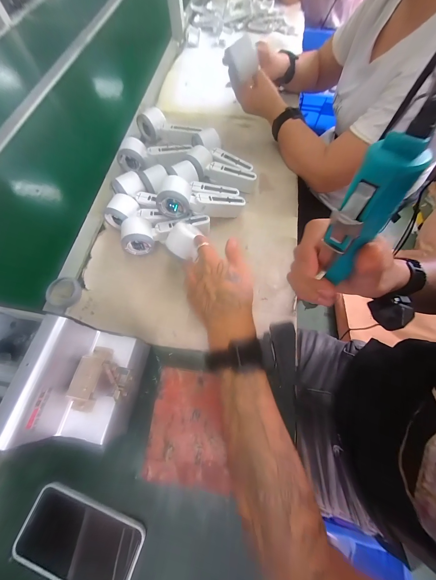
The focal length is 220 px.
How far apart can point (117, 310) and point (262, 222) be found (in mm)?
333

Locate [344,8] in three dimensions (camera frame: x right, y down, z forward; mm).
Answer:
(522, -1163, 903)

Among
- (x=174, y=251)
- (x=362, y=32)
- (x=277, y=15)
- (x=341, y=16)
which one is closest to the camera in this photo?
(x=174, y=251)

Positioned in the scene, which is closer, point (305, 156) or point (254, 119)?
point (305, 156)

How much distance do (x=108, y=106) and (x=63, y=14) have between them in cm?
47.0

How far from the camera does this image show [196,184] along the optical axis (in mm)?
442

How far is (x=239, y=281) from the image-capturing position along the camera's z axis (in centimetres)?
27.3

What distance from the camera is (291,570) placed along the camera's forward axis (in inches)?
6.62

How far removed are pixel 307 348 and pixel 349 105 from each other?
546mm

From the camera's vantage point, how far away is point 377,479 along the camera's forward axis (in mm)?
335

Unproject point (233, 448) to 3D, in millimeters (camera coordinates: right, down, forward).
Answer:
(15, 157, 217)

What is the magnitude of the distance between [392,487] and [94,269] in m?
0.595

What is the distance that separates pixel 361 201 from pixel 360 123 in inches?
16.03

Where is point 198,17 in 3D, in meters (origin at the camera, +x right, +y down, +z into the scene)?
(-0.068, -0.967, 0.775)

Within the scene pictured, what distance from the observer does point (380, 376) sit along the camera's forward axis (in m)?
0.406

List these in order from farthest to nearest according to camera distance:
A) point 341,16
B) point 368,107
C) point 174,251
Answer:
1. point 341,16
2. point 368,107
3. point 174,251

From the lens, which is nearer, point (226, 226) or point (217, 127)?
point (226, 226)

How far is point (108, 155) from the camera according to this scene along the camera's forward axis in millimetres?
1755

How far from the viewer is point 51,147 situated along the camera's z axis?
1513mm

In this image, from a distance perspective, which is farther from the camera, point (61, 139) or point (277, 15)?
point (61, 139)

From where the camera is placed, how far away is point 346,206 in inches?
5.56

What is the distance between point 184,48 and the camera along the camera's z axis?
72.9 cm

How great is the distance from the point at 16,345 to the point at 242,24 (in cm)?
116.2
